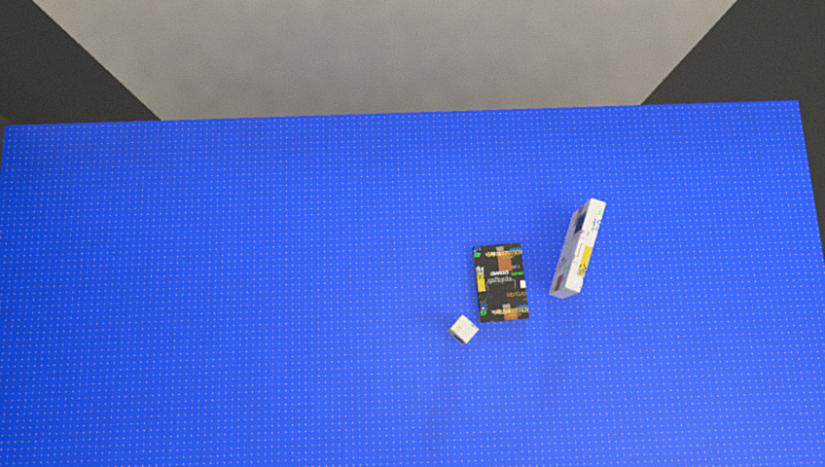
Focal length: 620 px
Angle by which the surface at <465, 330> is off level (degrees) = 0
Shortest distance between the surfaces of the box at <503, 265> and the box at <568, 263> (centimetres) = 3.0
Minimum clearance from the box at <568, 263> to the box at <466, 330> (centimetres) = 10.7
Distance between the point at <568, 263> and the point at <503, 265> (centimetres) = 8.4
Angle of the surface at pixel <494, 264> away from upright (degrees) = 90
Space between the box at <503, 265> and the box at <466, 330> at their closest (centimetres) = 1.4
